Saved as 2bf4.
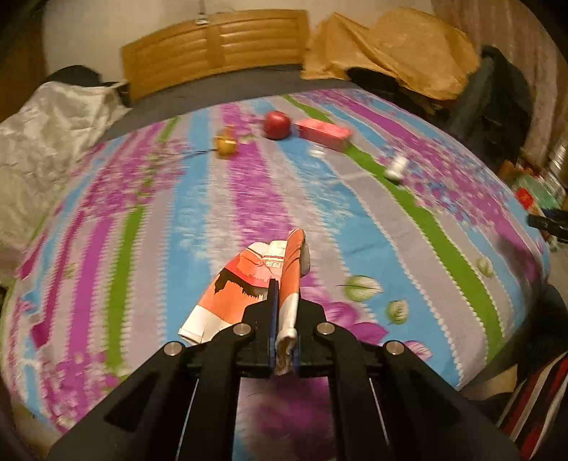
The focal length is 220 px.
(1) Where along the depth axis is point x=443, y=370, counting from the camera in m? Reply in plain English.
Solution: It's roughly 0.150 meters from the lens.
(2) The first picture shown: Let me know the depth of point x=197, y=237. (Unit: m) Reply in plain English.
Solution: Maybe 0.294 meters.
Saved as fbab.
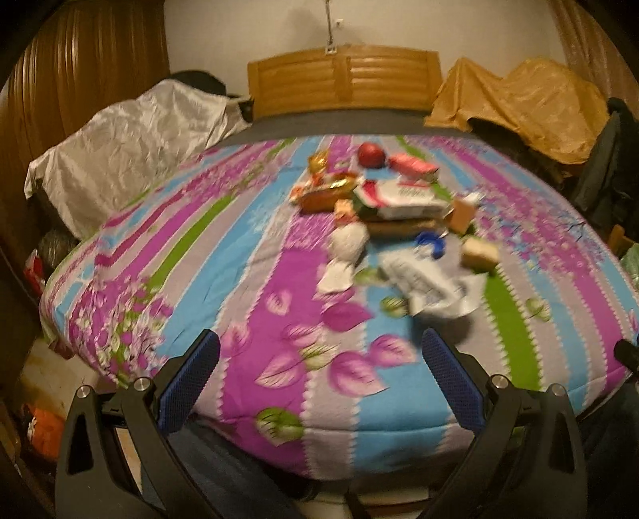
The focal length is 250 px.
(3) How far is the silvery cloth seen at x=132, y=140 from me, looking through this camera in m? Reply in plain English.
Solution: Estimated at 0.878 meters.
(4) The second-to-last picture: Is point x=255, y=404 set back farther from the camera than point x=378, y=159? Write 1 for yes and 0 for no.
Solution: 0
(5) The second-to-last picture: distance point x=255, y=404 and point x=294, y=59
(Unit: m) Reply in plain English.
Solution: ~1.949 meters
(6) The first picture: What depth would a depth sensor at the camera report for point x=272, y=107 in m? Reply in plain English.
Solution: About 0.689 meters.
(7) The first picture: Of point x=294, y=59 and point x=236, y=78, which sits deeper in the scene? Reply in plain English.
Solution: Point x=294, y=59, by depth.
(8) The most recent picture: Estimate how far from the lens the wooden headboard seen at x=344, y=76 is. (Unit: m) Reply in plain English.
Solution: About 1.433 meters from the camera.
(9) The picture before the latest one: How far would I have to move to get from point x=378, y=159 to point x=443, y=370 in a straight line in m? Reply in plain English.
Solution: Roughly 0.403 meters.
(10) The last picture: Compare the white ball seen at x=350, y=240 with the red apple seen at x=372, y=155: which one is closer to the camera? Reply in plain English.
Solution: The white ball is nearer.
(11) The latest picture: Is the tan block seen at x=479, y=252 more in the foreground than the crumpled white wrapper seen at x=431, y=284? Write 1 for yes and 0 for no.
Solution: 0
